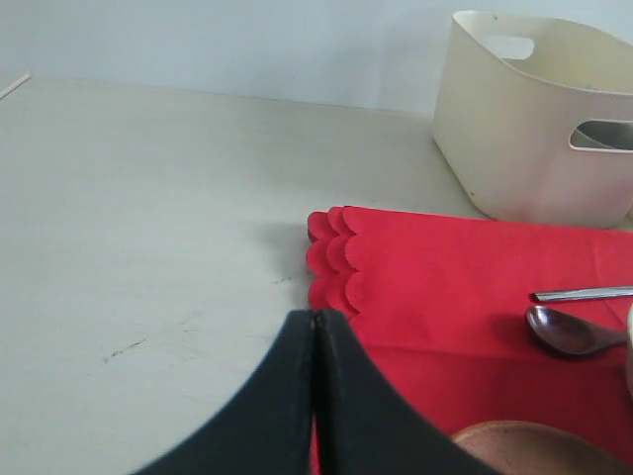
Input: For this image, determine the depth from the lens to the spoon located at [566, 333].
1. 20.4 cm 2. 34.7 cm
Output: 2.
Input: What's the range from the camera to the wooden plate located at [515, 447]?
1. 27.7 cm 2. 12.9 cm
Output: 1.
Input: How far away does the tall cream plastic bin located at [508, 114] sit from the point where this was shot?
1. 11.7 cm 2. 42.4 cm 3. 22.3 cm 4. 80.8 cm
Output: 2.
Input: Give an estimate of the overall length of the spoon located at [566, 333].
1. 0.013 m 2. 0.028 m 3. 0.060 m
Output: 3.
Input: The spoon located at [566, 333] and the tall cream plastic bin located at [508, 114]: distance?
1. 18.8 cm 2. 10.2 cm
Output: 1.
